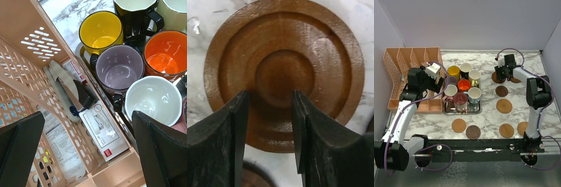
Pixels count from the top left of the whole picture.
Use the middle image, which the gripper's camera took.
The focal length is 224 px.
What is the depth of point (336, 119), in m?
0.157
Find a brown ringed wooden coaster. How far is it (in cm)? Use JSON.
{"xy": [284, 38], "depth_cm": 15.0}
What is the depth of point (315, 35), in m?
0.149
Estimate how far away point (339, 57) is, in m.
0.152
